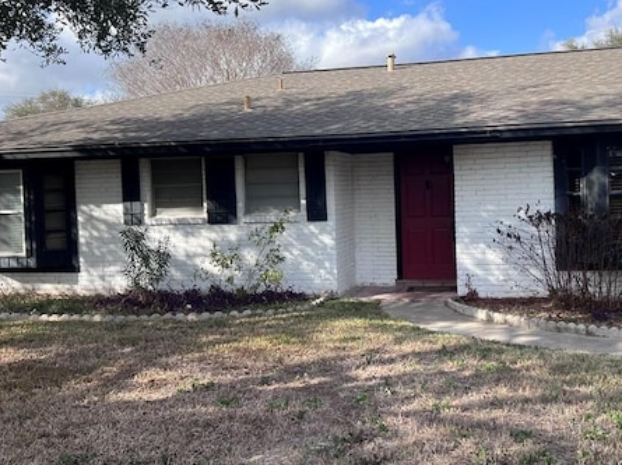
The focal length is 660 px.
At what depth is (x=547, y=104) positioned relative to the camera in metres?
9.48

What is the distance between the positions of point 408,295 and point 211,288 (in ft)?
9.96

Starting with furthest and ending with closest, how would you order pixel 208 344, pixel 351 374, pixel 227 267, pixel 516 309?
pixel 227 267 → pixel 516 309 → pixel 208 344 → pixel 351 374

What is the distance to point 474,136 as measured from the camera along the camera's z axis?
8811mm

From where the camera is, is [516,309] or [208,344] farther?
[516,309]

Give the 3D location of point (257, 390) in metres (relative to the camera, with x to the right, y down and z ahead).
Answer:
(-0.43, 1.30, 5.54)

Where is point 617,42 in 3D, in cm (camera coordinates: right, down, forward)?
(1434, -890, 2977)

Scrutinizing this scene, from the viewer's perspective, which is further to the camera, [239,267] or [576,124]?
[239,267]

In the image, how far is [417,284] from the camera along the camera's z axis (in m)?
10.9

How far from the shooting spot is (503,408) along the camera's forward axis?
190 inches

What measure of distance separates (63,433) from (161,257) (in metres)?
5.54

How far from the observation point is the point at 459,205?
9625mm

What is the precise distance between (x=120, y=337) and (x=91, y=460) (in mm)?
3602

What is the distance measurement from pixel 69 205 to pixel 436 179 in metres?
6.11

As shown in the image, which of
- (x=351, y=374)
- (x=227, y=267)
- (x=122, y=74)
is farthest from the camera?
(x=122, y=74)

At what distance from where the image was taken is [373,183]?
36.4ft

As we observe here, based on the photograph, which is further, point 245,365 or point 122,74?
point 122,74

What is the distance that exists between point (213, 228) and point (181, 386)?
16.2 ft

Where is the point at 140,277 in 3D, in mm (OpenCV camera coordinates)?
(-2631, 685, 10384)

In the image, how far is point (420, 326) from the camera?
26.1 feet

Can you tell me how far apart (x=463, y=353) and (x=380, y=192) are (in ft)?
16.3

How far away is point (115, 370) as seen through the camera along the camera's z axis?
6309 mm

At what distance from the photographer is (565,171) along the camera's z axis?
915 cm
